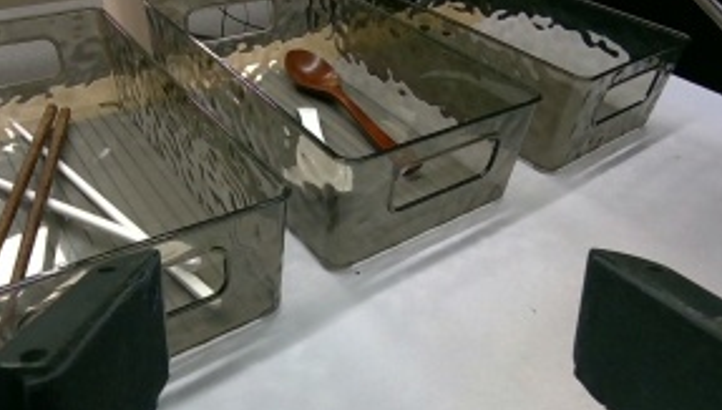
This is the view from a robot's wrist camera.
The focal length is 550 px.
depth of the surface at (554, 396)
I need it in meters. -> I'd say 0.261 meters.
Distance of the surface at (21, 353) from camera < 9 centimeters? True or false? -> True.
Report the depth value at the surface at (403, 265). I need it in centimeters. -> About 32.1 centimeters from the camera.
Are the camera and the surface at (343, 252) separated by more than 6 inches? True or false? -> True.
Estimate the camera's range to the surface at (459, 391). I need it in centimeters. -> The camera is 25.7 centimeters from the surface at (459, 391).
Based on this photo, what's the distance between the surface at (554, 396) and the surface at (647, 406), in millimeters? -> About 198 millimeters.
